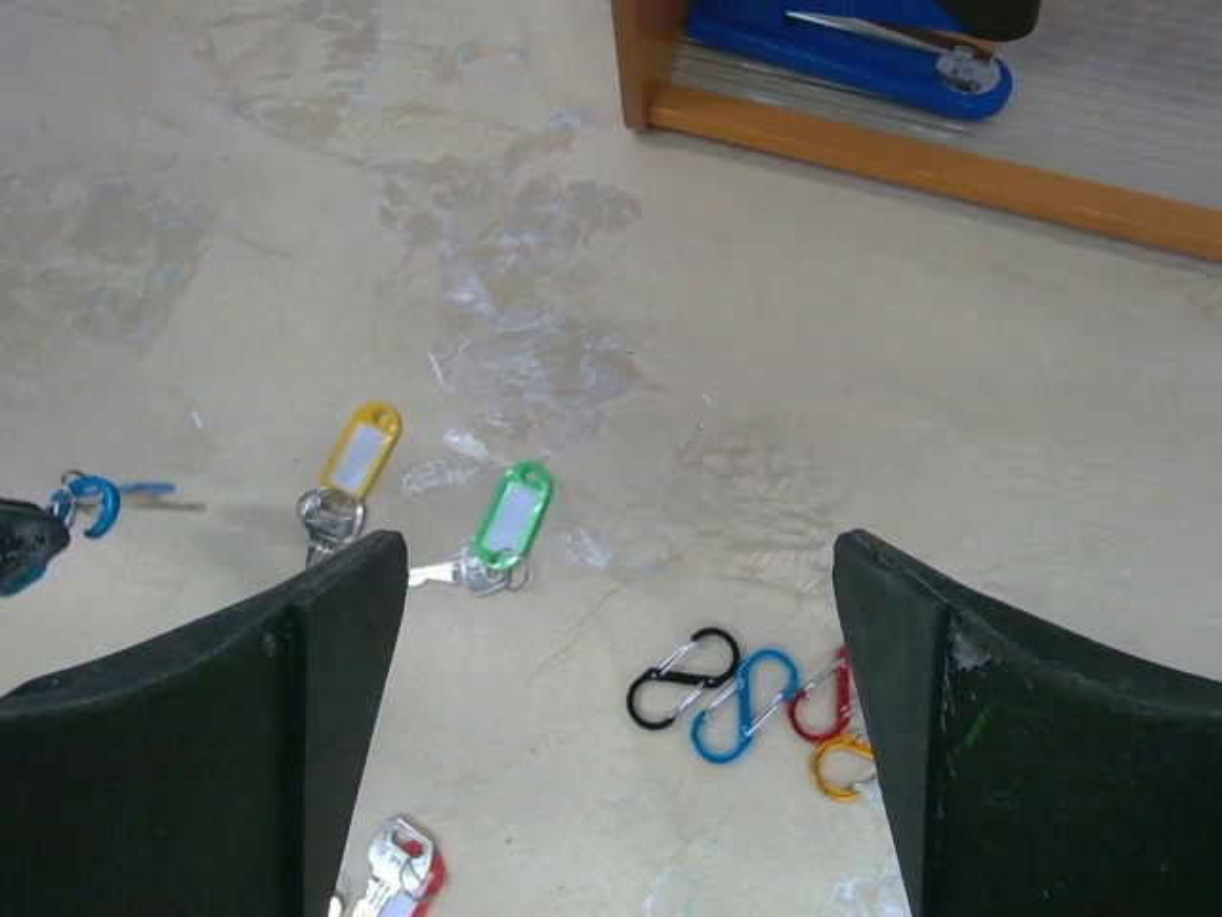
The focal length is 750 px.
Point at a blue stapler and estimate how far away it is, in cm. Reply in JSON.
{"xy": [858, 46], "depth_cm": 34.0}
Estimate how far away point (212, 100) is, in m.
0.39
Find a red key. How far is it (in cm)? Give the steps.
Location: (392, 870)
Edge pixels: (369, 863), (441, 887)
Size in the image = sqrt((441 - 369)^2 + (887 - 863)^2) = 76 px
Physical size ≈ 3.1 cm
Distance = focal length * physical size / size in the image = 750 * 3.1 / 76 = 30.6 cm
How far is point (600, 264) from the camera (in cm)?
34.8
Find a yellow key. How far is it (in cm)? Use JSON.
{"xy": [356, 461], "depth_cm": 33.2}
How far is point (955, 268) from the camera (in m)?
0.34
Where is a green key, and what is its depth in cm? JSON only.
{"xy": [506, 522], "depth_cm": 32.1}
